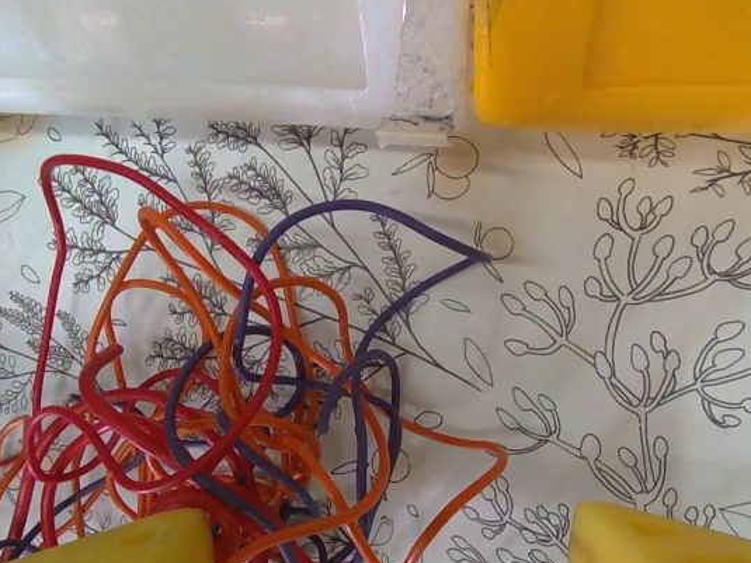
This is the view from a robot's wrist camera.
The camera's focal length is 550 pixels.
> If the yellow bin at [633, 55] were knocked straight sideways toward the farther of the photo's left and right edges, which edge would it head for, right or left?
left
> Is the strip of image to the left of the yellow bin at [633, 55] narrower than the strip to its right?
no
